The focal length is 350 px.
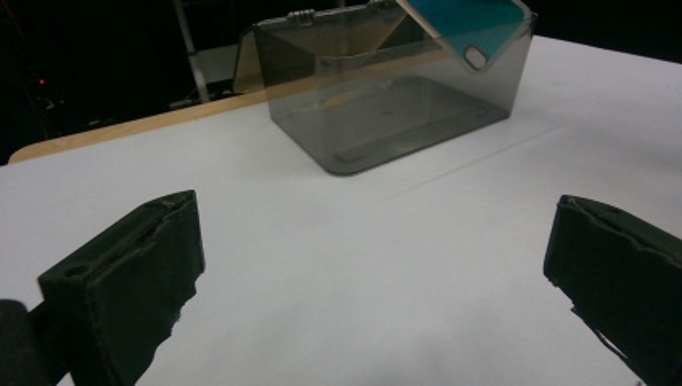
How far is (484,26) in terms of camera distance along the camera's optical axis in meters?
0.319

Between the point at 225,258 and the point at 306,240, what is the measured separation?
0.054 m

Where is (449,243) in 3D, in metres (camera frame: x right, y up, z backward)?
(0.071, -0.033, -0.230)

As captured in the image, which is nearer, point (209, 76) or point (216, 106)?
point (216, 106)

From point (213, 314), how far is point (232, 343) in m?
0.023

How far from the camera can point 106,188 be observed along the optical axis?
0.299 metres

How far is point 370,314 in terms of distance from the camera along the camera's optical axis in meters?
0.190

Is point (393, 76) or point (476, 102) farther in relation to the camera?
point (476, 102)

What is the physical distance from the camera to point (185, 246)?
7.9 cm

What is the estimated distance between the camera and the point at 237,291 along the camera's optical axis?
0.206 metres

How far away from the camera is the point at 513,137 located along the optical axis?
33.9 centimetres

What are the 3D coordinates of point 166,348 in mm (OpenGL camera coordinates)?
(-90, -80, -179)

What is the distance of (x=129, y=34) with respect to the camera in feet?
4.667

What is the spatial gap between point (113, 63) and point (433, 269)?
1.774 meters

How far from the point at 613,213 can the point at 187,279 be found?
0.310 ft

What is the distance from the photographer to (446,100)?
307mm

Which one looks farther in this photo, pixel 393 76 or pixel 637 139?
pixel 637 139

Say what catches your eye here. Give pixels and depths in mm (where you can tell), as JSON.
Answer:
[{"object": "slab", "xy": [462, 24]}, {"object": "box", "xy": [386, 121], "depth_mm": 286}]
